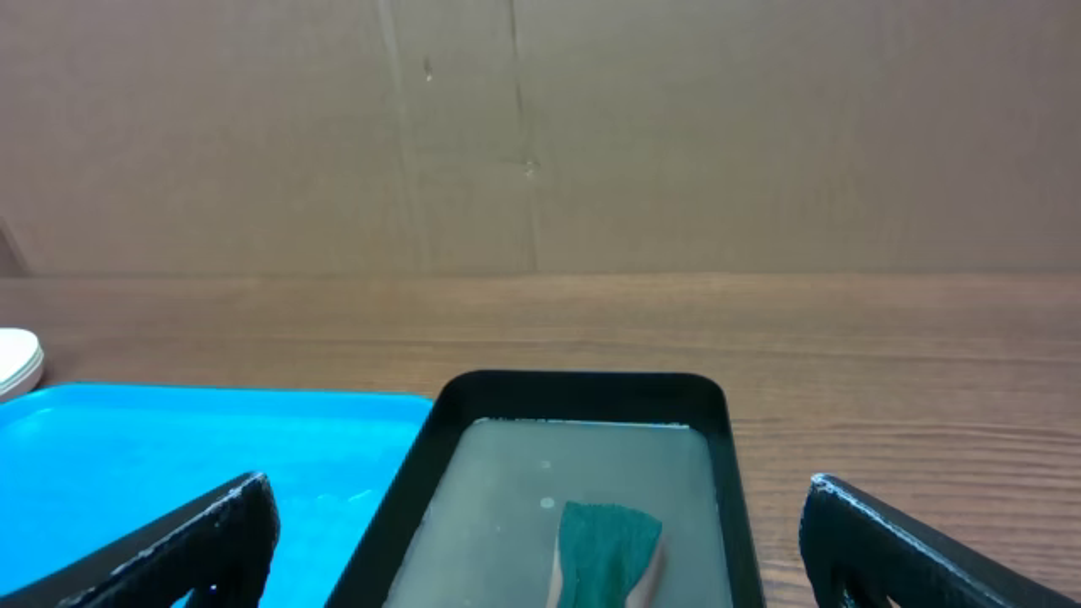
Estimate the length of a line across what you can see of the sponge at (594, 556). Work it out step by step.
True size ≈ 5.5 cm
Edges: (556, 554), (662, 562)
Size in the image = √((662 - 556)² + (562 - 554)²) = 106 px
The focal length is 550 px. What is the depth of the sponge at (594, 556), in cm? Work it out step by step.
Depth = focal length · true size / size in the image = 550 · 5.5 / 106 = 28.5 cm
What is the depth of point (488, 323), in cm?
55.3
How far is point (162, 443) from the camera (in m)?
0.42
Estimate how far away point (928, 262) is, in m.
0.56
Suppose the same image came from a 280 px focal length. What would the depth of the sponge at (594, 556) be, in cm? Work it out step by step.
Depth = focal length · true size / size in the image = 280 · 5.5 / 106 = 14.5 cm
